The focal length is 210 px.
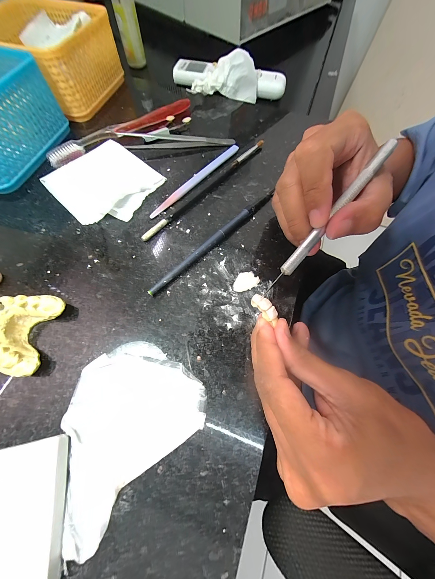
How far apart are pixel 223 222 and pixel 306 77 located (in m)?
0.636

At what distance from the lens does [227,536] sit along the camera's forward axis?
0.115 meters

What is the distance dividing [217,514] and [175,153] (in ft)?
1.075

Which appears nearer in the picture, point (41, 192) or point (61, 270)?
point (61, 270)

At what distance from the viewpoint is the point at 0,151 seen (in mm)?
192

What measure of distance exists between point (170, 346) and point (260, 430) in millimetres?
84

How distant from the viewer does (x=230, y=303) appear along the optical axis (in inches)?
6.76

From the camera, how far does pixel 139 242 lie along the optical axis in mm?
192

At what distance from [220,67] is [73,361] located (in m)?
0.384

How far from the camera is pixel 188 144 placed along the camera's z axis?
0.816ft

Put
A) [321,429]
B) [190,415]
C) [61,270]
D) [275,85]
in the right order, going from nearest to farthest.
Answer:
[321,429], [190,415], [61,270], [275,85]

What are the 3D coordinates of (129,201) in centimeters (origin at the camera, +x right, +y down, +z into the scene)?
(-8.8, -8.8, 20.7)

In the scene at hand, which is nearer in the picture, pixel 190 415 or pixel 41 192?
pixel 190 415

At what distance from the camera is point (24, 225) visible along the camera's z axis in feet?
0.648

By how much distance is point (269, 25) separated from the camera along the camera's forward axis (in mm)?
378

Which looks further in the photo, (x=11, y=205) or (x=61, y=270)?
(x=11, y=205)

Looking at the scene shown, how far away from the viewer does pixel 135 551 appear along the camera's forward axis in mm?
112

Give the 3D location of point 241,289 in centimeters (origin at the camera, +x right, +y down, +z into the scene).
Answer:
(2.0, 0.0, 17.7)

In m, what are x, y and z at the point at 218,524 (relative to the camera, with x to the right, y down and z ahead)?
(0.000, 0.133, 0.117)

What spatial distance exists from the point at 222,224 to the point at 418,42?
0.962m

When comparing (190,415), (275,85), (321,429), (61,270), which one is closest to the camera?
(321,429)

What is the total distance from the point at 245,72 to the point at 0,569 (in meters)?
0.508

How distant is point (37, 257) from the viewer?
183 millimetres
